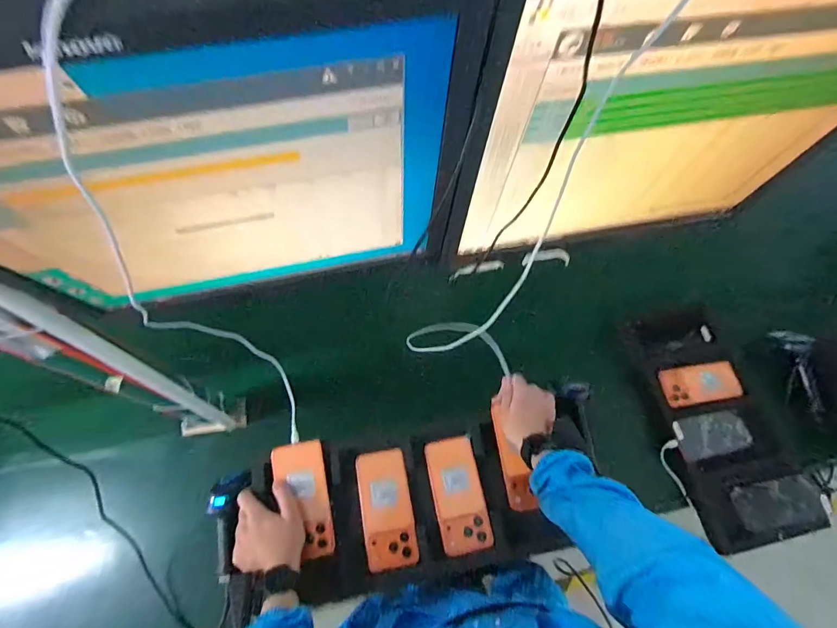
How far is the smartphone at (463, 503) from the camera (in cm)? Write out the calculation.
Opposite edges: (446, 438), (470, 553)
Physical span across the view ≈ 18.4 cm
Span in pixels = √((470 − 446)² + (553 − 438)²) = 117 px
Focal length ≈ 410 px
Depth = focal length × physical span ÷ span in pixels = 410 × 18.4 ÷ 117 = 64.5 cm
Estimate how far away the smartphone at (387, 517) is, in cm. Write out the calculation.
Opposite edges: (376, 451), (395, 569)
Physical span across the view ≈ 18.5 cm
Span in pixels = √((395 − 376)² + (569 − 451)²) = 120 px
Depth = focal length × physical span ÷ span in pixels = 410 × 18.5 ÷ 120 = 63.2 cm
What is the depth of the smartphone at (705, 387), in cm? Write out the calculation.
Opposite edges: (661, 390), (737, 377)
Physical span across the view ≈ 16.1 cm
Span in pixels = √((737 − 661)² + (390 − 377)²) = 77 px
Depth = focal length × physical span ÷ span in pixels = 410 × 16.1 ÷ 77 = 85.7 cm
